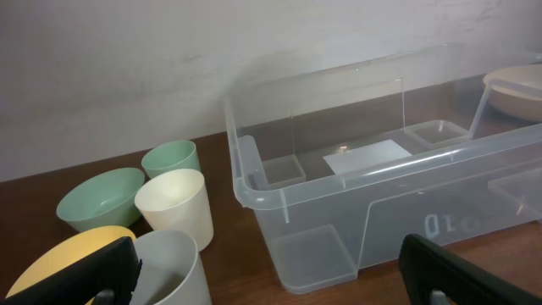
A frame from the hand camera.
If the camera had to face away from the green bowl located at [96, 206], which way would it rotate, right or left?
right
If this photo were cropped to just its right half, would most of the container located at [378, 155] survive the crop?
yes
Of the two upright gridlines in a rule-of-thirds overlay, which one, left or right, is closer to the container located at [378, 155]?
right
Relative to the yellow bowl located at [95, 238], is steering to the right a move toward or away from it?
away from
